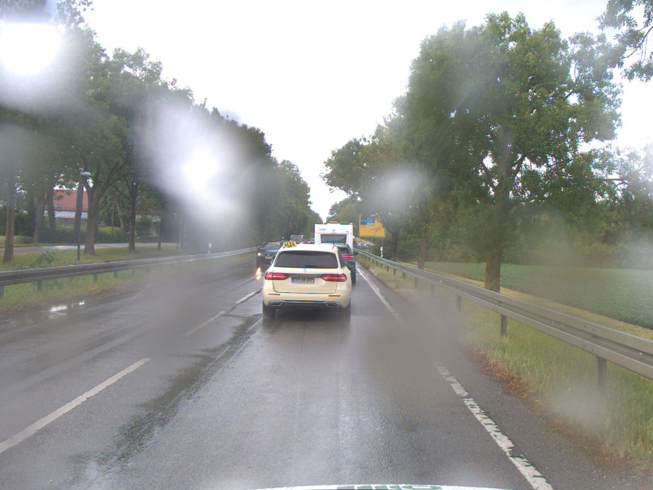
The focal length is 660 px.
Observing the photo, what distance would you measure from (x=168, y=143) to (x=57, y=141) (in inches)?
522

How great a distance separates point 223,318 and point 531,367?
737 centimetres

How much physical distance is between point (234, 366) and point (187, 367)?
2.01ft

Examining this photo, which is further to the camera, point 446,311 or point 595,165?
point 595,165

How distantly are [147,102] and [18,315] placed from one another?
3025cm

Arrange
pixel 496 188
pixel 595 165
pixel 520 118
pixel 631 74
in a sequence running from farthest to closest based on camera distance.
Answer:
pixel 496 188 → pixel 520 118 → pixel 595 165 → pixel 631 74

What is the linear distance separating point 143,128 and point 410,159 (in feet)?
79.2

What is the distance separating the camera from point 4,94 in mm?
27594

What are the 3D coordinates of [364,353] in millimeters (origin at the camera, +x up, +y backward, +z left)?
(-1431, -9158, -526)

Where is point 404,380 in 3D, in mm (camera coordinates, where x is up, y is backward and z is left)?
(-1455, -7417, -881)

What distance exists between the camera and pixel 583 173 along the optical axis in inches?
731

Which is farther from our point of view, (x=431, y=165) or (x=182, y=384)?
(x=431, y=165)

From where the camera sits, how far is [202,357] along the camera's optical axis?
8.64 meters

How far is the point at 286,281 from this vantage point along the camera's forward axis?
12.8 meters

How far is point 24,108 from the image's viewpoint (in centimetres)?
3071

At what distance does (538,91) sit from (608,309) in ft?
38.1

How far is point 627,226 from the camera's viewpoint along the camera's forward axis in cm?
2309

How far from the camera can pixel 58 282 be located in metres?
19.4

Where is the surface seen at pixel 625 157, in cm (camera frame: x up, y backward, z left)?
(275, -2139, -989)

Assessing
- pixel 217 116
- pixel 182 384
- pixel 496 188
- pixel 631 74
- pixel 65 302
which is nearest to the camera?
pixel 182 384

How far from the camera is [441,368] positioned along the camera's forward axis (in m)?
8.04

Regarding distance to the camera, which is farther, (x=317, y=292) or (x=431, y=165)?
(x=431, y=165)

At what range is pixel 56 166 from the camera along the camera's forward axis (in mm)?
32267
